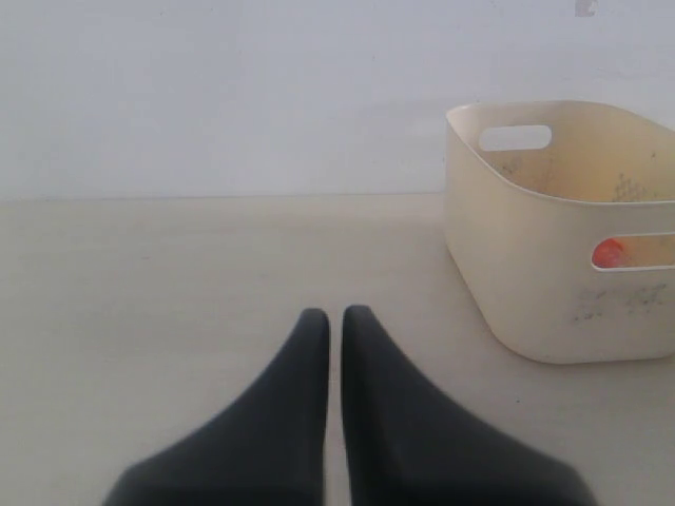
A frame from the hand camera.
Checking: how far is the spot at pixel <612, 103> from my camera right now (inches)?
=> Somewhere near 25.5 in.
How far back from the lens is the spot at pixel <667, 465> (inches)?
=> 12.8 in from the camera.
The spot at pixel <535, 327> — depth (inches)?
=> That's 15.2 in.
Work out which of the spot at pixel <507, 316> and the spot at pixel <306, 453> is closer to the camera.
=> The spot at pixel <306, 453> is nearer.
